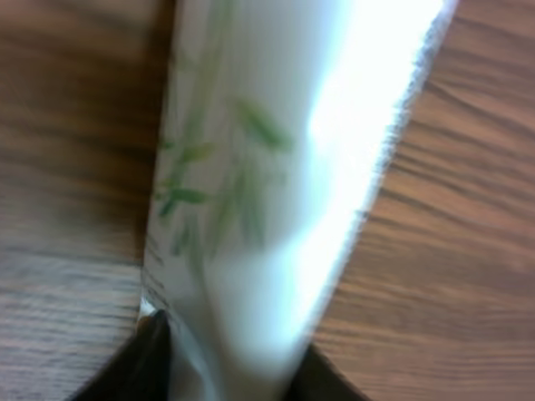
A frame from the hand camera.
In the eye-in-hand camera, the up/down gap between the gripper's aim and the white plastic tube at x=298, y=76 is 6.2 cm up.
The approach-axis offset between the TCP and the white plastic tube at x=298, y=76 is 2.0 cm.
Aligning the TCP with the white plastic tube at x=298, y=76 requires a shift to the right.
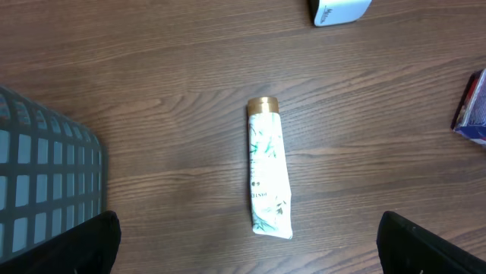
The approach-axis offset between the TCP and the white plastic tube at x=269, y=175 is 22.5 cm.
Aligning the TCP with the white plastic tube at x=269, y=175 requires a shift to the right.
